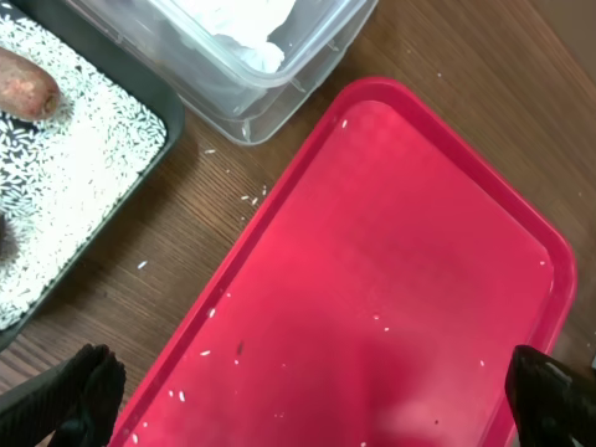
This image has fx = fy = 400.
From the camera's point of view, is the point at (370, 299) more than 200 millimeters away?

Yes.

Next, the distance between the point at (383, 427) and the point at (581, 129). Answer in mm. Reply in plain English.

Straight-line distance, the point at (383, 427) to the point at (581, 129): 366 millimeters.

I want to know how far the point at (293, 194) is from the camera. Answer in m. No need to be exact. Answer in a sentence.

In camera coordinates, the point at (293, 194) has a depth of 0.31 meters.

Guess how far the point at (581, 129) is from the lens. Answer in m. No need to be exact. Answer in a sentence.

The point at (581, 129) sits 0.41 meters from the camera.

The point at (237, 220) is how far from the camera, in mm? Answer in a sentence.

The point at (237, 220) sits 293 millimeters from the camera.

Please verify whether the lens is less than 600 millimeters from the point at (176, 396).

Yes.

